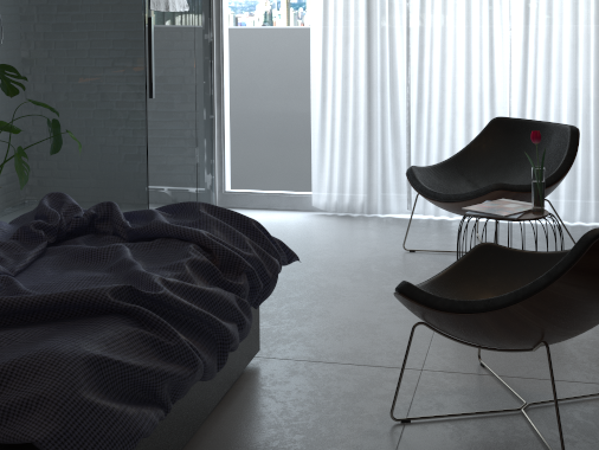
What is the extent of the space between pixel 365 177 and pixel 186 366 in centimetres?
388

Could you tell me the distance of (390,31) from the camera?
6289 mm

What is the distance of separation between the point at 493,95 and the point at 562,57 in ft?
1.52

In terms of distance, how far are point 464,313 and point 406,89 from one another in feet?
11.0

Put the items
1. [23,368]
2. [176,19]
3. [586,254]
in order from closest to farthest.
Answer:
[23,368] → [586,254] → [176,19]

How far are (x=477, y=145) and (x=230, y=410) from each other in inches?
109

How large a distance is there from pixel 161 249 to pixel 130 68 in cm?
242

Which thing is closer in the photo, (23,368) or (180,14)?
(23,368)

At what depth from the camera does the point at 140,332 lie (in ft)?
9.07

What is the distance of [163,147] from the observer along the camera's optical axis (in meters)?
5.90

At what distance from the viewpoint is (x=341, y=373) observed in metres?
3.92

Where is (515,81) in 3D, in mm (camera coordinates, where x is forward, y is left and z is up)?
(6254, -1296, 862)

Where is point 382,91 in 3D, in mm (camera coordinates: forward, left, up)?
(6415, -515, 819)

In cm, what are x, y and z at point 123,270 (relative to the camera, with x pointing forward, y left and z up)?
(316, 53, -13)

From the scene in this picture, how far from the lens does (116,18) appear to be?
553cm

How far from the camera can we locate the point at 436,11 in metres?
6.28

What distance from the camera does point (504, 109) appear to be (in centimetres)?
628

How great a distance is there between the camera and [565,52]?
6166 millimetres

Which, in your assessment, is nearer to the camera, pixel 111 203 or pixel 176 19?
pixel 111 203

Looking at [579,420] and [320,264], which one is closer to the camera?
[579,420]

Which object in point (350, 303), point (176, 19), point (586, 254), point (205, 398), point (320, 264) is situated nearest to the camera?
point (586, 254)

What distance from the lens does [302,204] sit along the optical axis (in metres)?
6.77

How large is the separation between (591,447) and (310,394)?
94 cm
